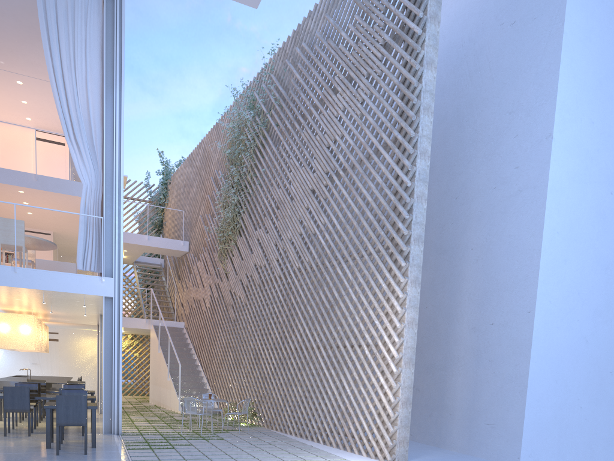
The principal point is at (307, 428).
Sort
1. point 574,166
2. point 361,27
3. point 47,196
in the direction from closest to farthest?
1. point 574,166
2. point 361,27
3. point 47,196

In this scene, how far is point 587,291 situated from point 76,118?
4.50 metres

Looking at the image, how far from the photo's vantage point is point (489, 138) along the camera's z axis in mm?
4191

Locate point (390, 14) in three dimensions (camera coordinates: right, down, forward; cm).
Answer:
(64, -319, 380)

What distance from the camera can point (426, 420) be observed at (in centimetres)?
497

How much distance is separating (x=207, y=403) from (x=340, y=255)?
6.87 ft

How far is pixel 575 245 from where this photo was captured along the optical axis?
3844mm

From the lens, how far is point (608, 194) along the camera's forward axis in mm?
3915

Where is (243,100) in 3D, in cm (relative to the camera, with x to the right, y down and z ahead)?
(-80, -412, 620)

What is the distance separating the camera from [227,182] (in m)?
6.63

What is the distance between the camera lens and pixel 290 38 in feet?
16.9

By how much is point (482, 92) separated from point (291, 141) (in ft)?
6.07

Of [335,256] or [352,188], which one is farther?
[335,256]

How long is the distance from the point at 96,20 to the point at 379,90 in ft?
8.13

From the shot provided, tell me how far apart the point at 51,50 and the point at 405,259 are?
343 cm

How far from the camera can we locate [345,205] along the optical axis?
4.24 meters

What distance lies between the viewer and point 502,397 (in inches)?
160

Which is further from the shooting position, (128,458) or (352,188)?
(352,188)

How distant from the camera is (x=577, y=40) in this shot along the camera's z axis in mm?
3597

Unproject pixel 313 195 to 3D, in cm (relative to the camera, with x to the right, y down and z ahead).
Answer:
(6, -222, 470)

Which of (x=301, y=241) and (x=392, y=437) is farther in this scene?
(x=301, y=241)

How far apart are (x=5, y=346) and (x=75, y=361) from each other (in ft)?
12.0

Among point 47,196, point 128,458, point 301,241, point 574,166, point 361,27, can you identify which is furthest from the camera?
point 47,196
